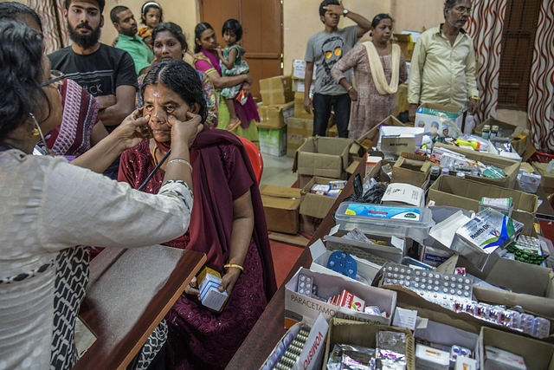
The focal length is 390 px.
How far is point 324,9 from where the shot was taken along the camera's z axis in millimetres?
4125

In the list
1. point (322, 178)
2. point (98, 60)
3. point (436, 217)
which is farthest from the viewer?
point (322, 178)

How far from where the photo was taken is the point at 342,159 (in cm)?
307

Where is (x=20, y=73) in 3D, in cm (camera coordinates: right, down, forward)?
(-55, -24, 84)

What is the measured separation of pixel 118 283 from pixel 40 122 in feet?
1.68

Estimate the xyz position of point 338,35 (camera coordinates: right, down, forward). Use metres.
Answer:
(0.66, -1.58, 4.13)

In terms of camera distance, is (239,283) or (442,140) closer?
(239,283)

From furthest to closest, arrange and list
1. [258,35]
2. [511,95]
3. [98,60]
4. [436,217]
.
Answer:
[258,35] → [511,95] → [98,60] → [436,217]

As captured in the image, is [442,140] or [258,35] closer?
[442,140]

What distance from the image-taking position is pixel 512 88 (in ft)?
16.0

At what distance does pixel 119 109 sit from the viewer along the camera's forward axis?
240cm

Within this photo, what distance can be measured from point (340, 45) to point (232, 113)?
53.9 inches

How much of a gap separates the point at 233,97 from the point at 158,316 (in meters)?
3.07

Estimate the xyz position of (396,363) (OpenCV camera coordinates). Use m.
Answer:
(0.27, 0.40, 0.87)

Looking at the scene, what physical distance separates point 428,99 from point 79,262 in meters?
3.37

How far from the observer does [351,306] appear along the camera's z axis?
102 centimetres

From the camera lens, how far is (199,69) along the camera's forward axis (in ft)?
11.7

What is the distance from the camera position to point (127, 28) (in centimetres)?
360

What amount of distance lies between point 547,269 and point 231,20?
157 inches

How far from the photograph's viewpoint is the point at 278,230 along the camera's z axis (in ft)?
10.4

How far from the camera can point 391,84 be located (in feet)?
12.3

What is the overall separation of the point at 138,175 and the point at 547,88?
15.4 ft

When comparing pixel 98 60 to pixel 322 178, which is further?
pixel 322 178
